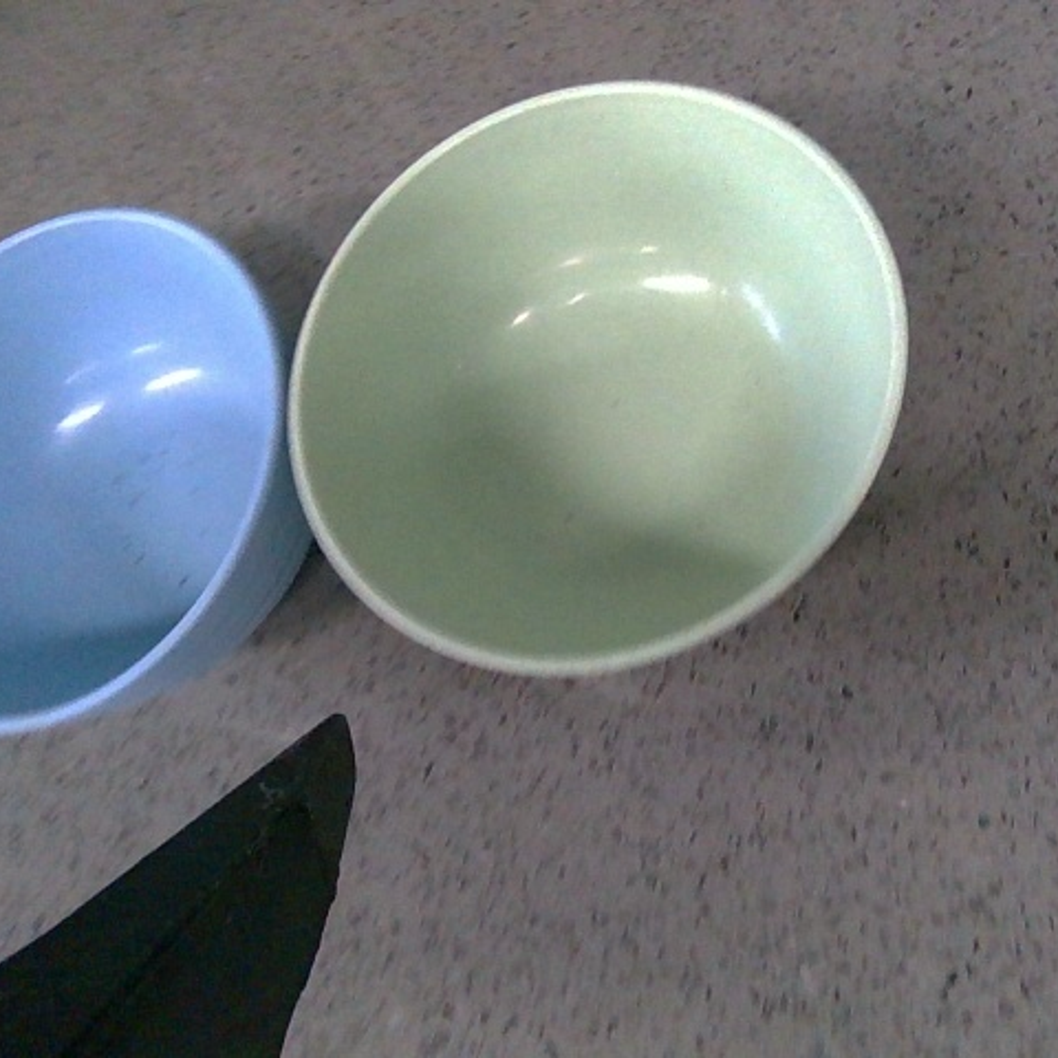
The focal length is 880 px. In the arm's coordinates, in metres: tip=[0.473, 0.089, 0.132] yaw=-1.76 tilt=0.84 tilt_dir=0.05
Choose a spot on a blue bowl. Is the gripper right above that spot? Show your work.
Blue bowl: at (113, 527)
Spot straight below the gripper: (770, 769)
Gap right in the picture ≈ -0.193 m
Gap up in the picture ≈ 0.068 m
Picture right, in the arm's axes = (cos(yaw), sin(yaw)) = (cos(-1.76), sin(-1.76)) = (-0.188, -0.982)
Picture up, in the arm's axes = (-sin(yaw), cos(yaw)) = (0.982, -0.188)
Move = gap right · picture right + gap up · picture up = -0.193 · (-0.188, -0.982) + 0.068 · (0.982, -0.188) = (0.103, 0.177) m
New position = tip + move = (0.473, 0.089) + (0.103, 0.177) = (0.576, 0.266) m
Length of the move = √(0.103² + 0.177²) = 0.205 m
Lined up (within 0.02 m)? 0.205 ≥ 0.02, so no
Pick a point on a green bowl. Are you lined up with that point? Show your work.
Green bowl: at (598, 373)
Spot straight below the gripper: (770, 769)
Gap right in the picture ≈ -0.042 m
Gap up in the picture ≈ 0.102 m
Picture right, in the arm's axes = (cos(yaw), sin(yaw)) = (cos(-1.76), sin(-1.76)) = (-0.188, -0.982)
Picture up, in the arm's axes = (-sin(yaw), cos(yaw)) = (0.982, -0.188)
Move = gap right · picture right + gap up · picture up = -0.042 · (-0.188, -0.982) + 0.102 · (0.982, -0.188) = (0.108, 0.022) m
New position = tip + move = (0.473, 0.089) + (0.108, 0.022) = (0.581, 0.111) m
Length of the move = √(0.108² + 0.022²) = 0.110 m
Lined up (within 0.02 m)? 0.110 ≥ 0.02, so no
